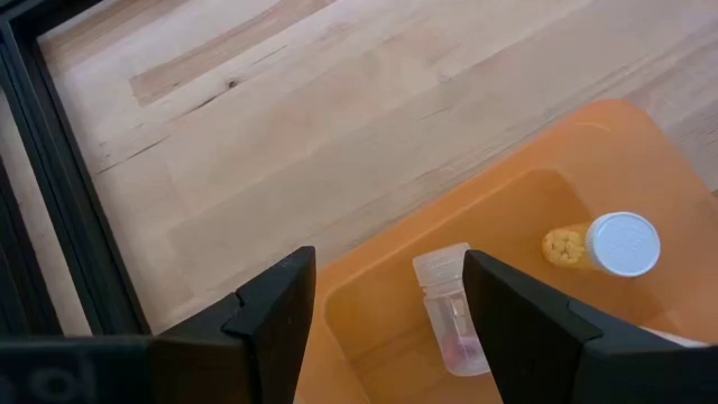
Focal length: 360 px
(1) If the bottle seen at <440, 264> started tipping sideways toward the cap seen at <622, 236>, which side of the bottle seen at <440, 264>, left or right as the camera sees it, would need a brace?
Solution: right
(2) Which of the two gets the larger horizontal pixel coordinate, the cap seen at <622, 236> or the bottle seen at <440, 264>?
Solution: the cap
